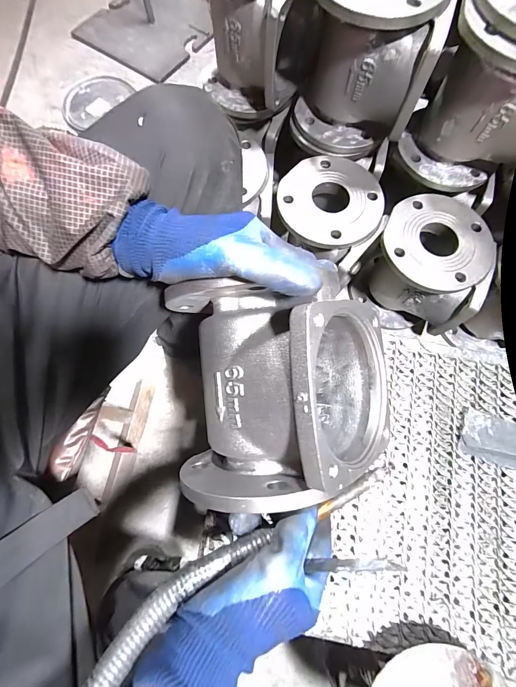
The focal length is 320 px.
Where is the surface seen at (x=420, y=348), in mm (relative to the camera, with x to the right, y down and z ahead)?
(239, 8, 475)

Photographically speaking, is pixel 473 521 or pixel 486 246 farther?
pixel 486 246

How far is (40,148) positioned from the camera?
0.22m

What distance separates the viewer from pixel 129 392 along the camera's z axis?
0.66 metres

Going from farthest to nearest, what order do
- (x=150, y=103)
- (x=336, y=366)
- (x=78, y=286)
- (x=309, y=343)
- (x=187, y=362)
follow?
(x=187, y=362), (x=336, y=366), (x=78, y=286), (x=150, y=103), (x=309, y=343)

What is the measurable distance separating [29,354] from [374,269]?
618mm

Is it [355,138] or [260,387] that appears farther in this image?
[355,138]

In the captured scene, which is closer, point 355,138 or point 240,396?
point 240,396

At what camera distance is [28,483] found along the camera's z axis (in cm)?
29.7

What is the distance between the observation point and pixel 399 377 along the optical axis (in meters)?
0.47

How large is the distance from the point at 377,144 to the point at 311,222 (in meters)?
0.21

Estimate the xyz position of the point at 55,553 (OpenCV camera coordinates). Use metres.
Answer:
(-0.178, 0.185, 0.284)

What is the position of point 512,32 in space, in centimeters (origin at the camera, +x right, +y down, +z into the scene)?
(28.5, -34.8, 36.1)

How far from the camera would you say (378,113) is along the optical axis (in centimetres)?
52.1

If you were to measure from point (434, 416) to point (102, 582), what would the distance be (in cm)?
58.0

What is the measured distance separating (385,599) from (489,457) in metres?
0.23

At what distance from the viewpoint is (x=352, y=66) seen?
46.0 centimetres

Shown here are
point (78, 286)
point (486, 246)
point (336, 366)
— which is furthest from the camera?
point (486, 246)

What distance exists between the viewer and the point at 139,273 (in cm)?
26.3

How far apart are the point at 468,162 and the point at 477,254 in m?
0.16

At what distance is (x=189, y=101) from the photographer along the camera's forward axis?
0.27m

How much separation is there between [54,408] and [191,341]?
227 millimetres

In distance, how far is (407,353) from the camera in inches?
18.64
